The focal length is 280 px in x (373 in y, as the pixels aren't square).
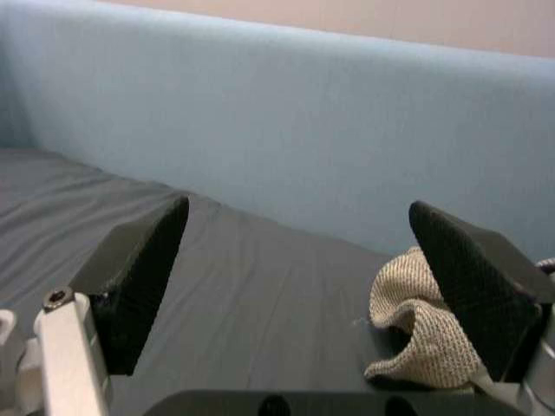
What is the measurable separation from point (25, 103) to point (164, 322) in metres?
0.906

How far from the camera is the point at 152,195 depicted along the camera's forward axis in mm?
694

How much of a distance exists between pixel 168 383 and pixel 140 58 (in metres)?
0.686

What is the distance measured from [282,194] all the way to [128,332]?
26.62 inches

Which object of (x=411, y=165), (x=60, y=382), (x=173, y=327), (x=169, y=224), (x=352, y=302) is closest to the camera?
(x=60, y=382)

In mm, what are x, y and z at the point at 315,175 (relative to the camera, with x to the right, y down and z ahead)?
(104, -61, 719)

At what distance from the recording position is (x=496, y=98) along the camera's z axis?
59.1 centimetres

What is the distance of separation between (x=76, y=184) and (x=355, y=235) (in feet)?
2.254

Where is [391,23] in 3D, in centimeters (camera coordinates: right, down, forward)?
(30.1, -35.4, 72.1)

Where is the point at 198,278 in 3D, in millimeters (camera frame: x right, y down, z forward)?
(-124, 87, 460)

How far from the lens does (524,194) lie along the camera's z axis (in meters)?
0.615

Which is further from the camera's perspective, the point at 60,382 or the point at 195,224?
the point at 195,224

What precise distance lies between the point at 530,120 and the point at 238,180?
2.189 feet

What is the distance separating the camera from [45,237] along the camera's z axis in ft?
1.544

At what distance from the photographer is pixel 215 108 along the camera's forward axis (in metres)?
0.744

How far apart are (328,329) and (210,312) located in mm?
175

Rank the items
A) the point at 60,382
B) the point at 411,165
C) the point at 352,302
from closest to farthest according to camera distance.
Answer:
the point at 60,382
the point at 352,302
the point at 411,165

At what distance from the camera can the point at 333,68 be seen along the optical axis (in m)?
0.657

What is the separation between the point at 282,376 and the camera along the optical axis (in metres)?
0.340

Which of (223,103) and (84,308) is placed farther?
(223,103)

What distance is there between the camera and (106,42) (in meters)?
0.775

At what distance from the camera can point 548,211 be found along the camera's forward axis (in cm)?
61.0

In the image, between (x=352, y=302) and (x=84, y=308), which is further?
(x=352, y=302)
